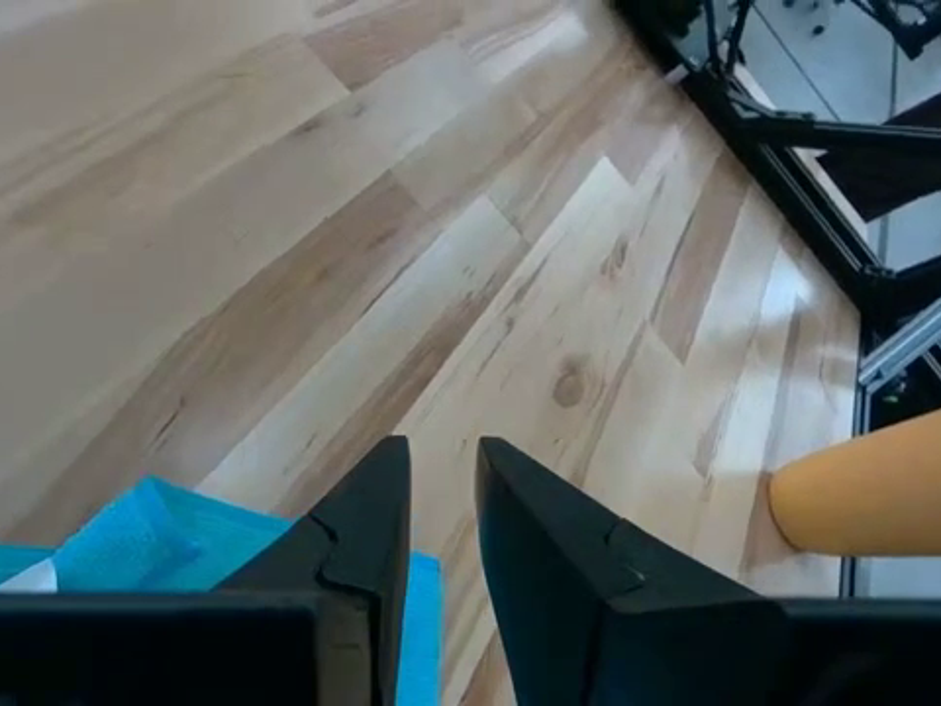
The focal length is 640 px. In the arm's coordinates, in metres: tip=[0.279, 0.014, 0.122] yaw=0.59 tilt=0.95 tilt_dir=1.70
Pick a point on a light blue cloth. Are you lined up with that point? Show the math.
Light blue cloth: pixel (165, 540)
Going straight down, the gripper lands at: (217, 567)
Offset right in the picture ≈ -0.021 m
Offset up in the picture ≈ 0.005 m
Picture right, in the arm's axes = (cos(yaw), sin(yaw)) = (cos(0.59), sin(0.59)) = (0.831, 0.556)
Picture up, in the arm's axes = (-sin(yaw), cos(yaw)) = (-0.556, 0.831)
Move = offset right * picture right + offset up * picture up = -0.021 * (0.831, 0.556) + 0.005 * (-0.556, 0.831) = (-0.020, -0.008) m
New position = tip + move = (0.279, 0.014) + (-0.020, -0.008) = (0.259, 0.006) m
Distance to move = sqrt((-0.020)^2 + (-0.008)^2) = 0.022 m
Lined up (within 0.02 m)? 0.022 >= 0.02, so no
